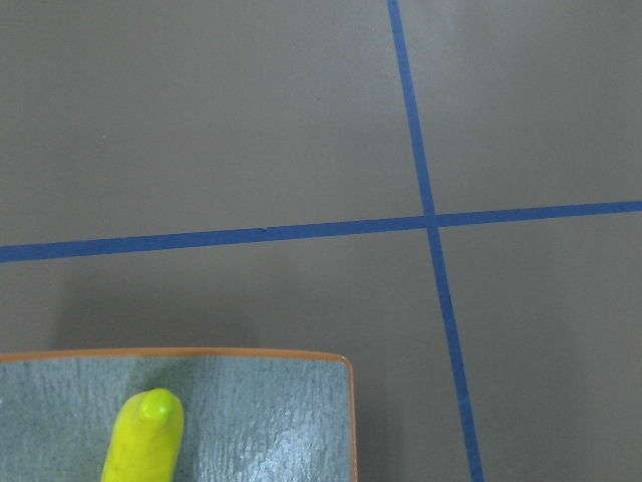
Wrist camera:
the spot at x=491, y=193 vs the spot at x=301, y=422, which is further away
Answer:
The spot at x=491, y=193 is the farther one.
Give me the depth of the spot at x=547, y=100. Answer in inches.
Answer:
Close to 16.8 inches.
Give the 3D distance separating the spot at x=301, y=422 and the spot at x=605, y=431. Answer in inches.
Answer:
I'd say 10.8 inches.
